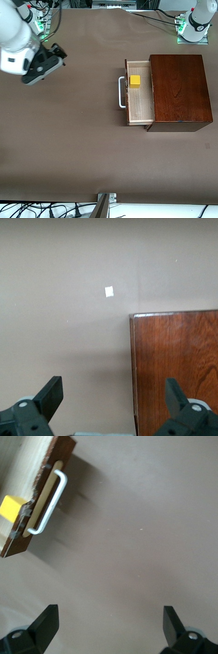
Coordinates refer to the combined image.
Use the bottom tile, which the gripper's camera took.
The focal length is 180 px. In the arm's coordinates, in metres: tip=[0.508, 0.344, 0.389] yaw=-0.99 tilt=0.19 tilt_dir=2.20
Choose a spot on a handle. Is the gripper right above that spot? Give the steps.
Handle: pixel (54, 501)
Spot straight below the gripper: (144, 548)
Error right in the picture ≈ -0.201 m
Error up in the picture ≈ 0.133 m
Picture right, in the arm's axes = (cos(yaw), sin(yaw)) = (cos(-0.99), sin(-0.99)) = (0.549, -0.836)
Picture up, in the arm's axes = (-sin(yaw), cos(yaw)) = (0.836, 0.549)
Move = error right × picture right + error up × picture up = -0.201 × (0.549, -0.836) + 0.133 × (0.836, 0.549) = (0.001, 0.241) m
Goal = tip + move = (0.508, 0.344) + (0.001, 0.241) = (0.509, 0.585) m
Length of the move = √(0.001² + 0.241²) = 0.241 m
Lined up (within 0.02 m)? 0.241 ≥ 0.02, so no
